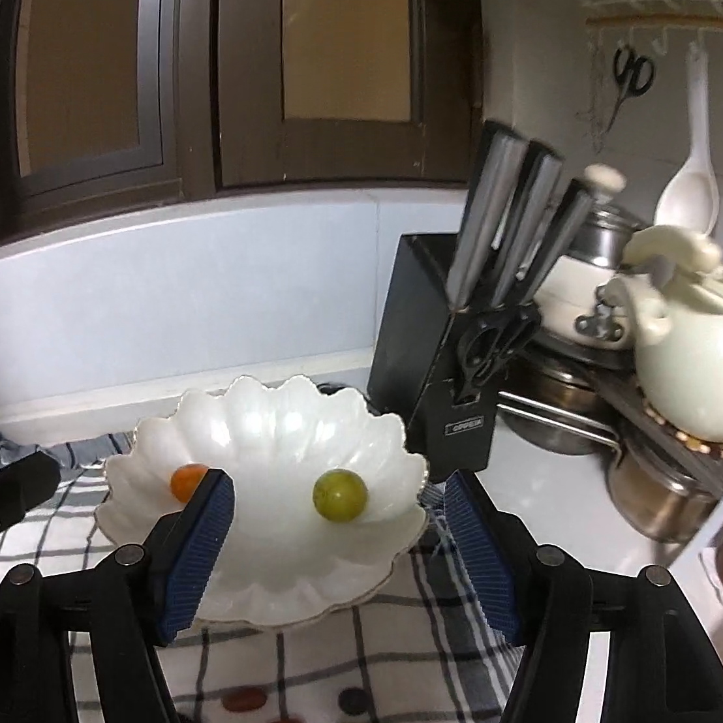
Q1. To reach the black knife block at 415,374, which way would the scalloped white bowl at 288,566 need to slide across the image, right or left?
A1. Right

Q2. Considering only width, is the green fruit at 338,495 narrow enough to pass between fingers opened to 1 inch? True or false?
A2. False

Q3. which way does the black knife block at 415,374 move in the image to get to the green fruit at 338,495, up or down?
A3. Down

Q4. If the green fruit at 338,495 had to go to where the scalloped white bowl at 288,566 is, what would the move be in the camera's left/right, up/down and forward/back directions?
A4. Left 1.7 inches, down 2.3 inches, back 0.9 inches

